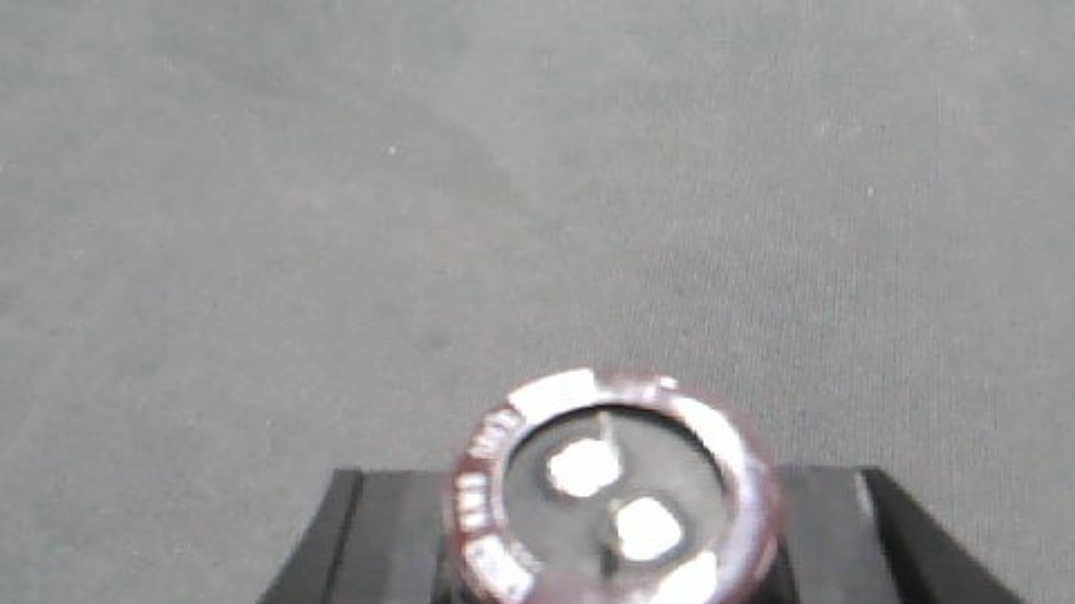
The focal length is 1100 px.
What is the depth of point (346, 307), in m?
0.549
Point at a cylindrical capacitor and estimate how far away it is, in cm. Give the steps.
Location: (614, 511)
Opposite edges: (455, 596), (758, 596)
Size in pixels = 758 - 455 = 303 px
Physical size ≈ 2.5 cm
Depth = focal length × physical size / size in pixels = 1100 × 2.5 / 303 = 9.1 cm
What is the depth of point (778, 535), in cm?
9.6
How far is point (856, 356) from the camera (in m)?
0.539
